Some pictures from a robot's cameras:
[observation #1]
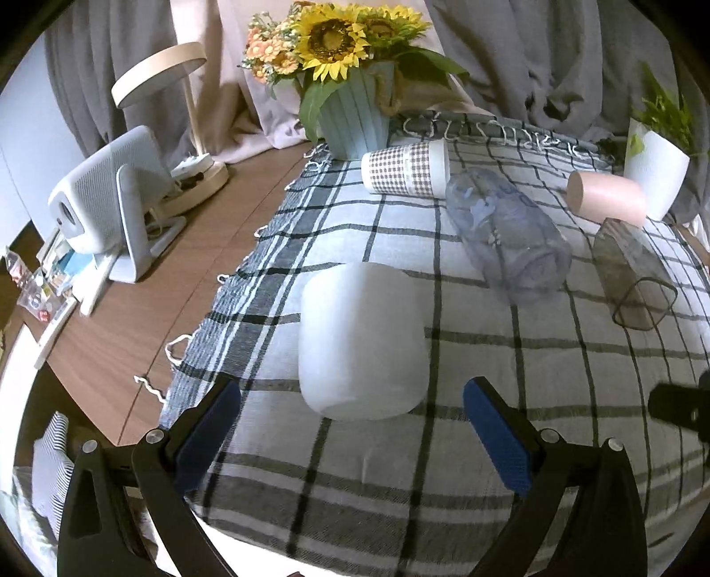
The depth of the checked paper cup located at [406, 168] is 24.9 centimeters.
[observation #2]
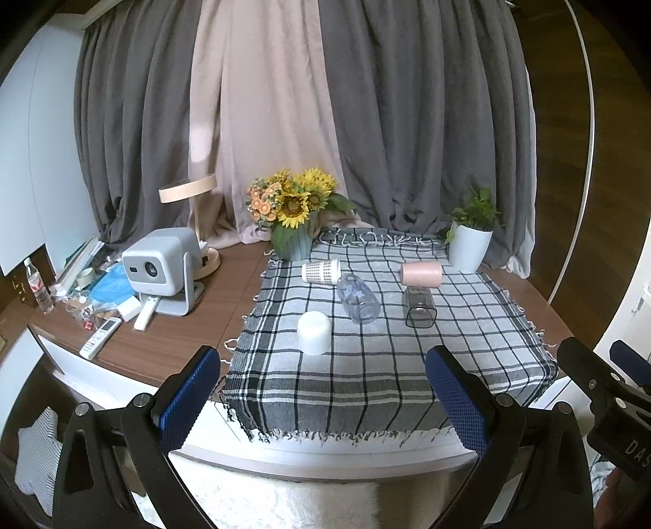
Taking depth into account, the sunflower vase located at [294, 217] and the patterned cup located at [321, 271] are 15.1 centimeters apart.
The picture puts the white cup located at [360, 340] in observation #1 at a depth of 11.2 centimeters.
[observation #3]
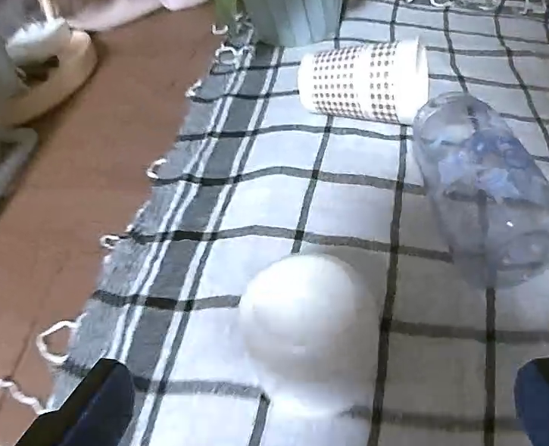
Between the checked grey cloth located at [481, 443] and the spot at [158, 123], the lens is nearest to the checked grey cloth located at [481, 443].
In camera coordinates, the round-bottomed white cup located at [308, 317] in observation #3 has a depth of 18.9 centimeters.
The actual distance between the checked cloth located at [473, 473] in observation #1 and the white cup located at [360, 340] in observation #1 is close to 9.8 centimeters.
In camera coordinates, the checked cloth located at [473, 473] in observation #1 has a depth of 11.4 centimeters.
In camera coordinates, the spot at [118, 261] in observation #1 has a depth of 29.8 centimeters.
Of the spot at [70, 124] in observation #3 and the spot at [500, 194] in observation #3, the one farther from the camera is the spot at [70, 124] in observation #3.
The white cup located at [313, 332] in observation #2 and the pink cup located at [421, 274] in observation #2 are 33.9 centimeters apart.
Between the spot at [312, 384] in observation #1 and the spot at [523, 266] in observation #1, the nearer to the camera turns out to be the spot at [312, 384] in observation #1.
